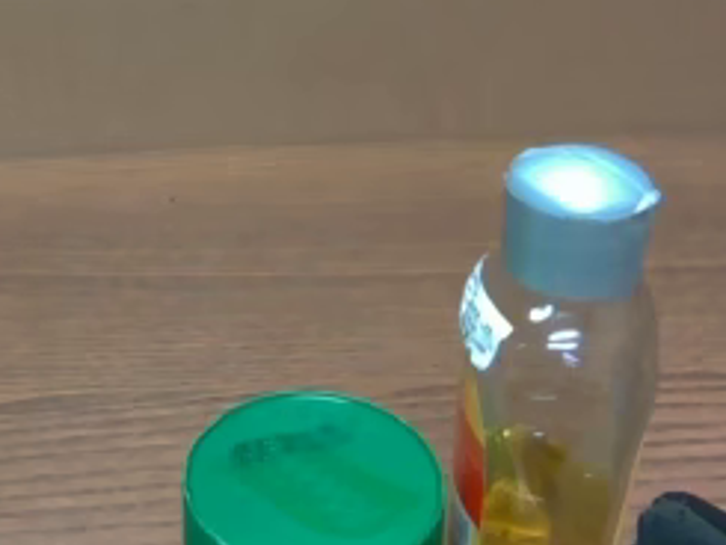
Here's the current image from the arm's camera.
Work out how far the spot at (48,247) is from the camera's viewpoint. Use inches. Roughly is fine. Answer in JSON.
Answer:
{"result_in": 20}
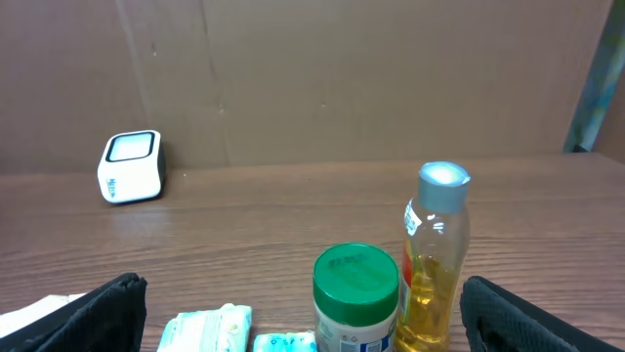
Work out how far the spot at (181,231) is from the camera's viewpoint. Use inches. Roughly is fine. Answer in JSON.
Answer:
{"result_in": 17}
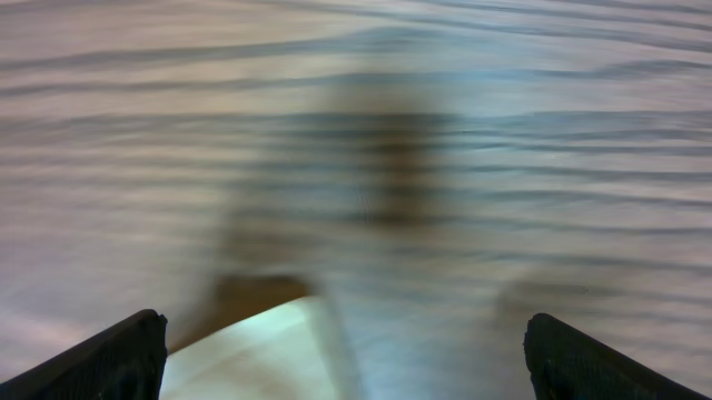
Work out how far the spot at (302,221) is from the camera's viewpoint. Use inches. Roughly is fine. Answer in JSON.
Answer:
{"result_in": 4}
